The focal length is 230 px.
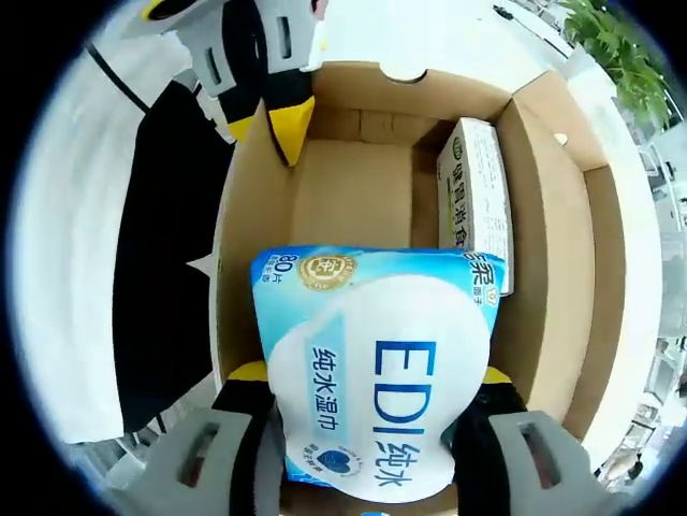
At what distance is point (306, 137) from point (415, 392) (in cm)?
20.8

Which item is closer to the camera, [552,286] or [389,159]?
[552,286]

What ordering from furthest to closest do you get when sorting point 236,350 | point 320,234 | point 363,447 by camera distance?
point 320,234
point 236,350
point 363,447

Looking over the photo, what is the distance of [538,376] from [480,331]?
0.228 feet

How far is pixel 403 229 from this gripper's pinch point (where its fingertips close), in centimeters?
9.8

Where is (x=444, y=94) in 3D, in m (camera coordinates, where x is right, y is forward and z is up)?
(0.054, 0.106, 0.107)

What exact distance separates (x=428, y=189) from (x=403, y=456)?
183 millimetres

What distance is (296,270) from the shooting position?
78 mm

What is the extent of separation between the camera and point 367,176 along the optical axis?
179mm

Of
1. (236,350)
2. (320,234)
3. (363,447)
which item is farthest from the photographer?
(320,234)

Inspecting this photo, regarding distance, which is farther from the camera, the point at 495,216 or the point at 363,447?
the point at 495,216

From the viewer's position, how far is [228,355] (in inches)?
3.45

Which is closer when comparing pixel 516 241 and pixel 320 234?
pixel 516 241

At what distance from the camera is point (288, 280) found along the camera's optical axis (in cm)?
7.6

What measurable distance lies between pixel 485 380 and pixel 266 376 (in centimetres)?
9.1

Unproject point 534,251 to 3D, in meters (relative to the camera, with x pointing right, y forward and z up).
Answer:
(0.092, 0.094, 0.007)

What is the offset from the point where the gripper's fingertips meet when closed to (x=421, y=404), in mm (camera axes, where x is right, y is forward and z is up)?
(9, -66, 10)

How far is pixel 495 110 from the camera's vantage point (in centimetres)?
10.6

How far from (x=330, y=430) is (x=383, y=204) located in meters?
0.158

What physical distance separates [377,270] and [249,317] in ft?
0.260

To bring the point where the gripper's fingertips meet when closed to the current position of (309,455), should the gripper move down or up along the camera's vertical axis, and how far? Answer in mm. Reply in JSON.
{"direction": "down", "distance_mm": 22}

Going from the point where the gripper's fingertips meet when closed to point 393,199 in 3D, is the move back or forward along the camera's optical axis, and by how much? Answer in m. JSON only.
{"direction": "forward", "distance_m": 0.050}

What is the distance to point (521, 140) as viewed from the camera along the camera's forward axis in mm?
95

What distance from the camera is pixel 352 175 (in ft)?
0.587

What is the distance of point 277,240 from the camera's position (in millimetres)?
148

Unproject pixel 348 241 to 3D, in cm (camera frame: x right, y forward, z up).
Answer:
(-0.8, 17.5, 1.7)

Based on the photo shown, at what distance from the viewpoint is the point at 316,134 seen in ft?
0.549
